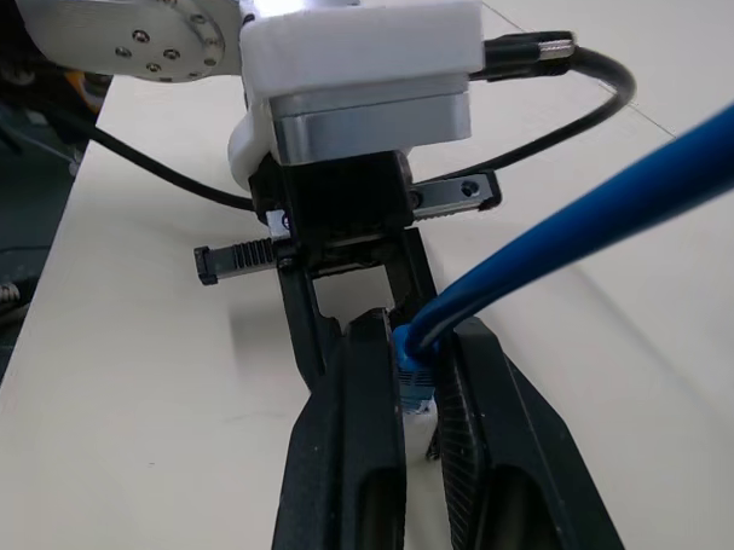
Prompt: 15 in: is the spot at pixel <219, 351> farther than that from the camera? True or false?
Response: False.

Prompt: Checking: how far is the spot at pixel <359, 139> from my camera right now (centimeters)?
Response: Approximately 10.0 cm.

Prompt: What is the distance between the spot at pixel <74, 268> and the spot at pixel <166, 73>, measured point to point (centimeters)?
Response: Approximately 10.2 cm.

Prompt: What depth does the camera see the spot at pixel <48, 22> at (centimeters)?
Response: Approximately 17.2 cm.

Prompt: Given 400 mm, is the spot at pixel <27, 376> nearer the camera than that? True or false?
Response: True.

